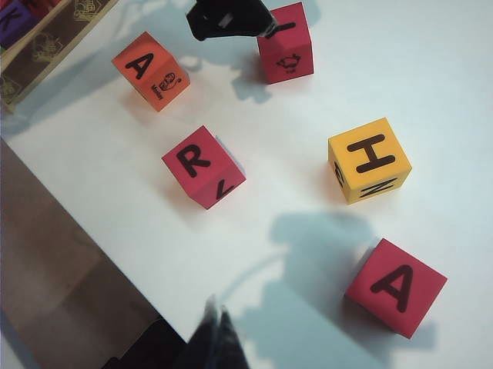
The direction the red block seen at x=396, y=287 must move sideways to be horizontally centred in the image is left.
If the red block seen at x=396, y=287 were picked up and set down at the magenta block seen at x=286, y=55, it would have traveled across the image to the left.
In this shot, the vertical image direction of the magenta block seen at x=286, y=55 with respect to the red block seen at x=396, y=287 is up.
